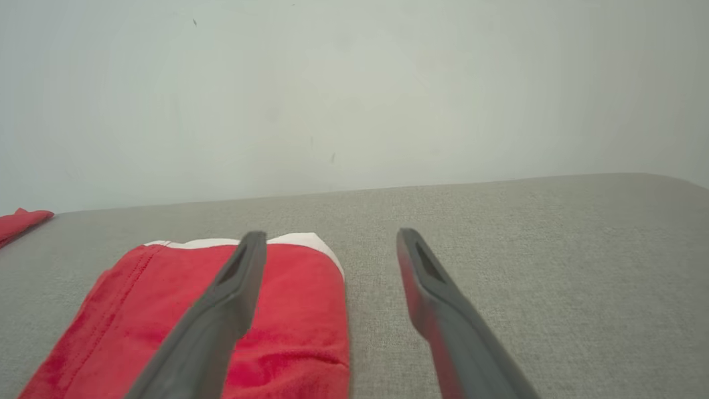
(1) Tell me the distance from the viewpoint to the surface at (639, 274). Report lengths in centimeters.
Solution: 24.0cm from the camera.
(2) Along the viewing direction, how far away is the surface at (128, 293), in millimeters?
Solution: Approximately 200mm.
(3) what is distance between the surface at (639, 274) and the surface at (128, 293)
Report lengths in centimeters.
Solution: Just about 36.4cm.
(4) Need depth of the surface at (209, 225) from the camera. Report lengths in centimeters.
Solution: The depth is 38.5cm.
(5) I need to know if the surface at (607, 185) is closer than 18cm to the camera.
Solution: No.
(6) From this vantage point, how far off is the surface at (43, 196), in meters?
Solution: It's roughly 0.694m from the lens.
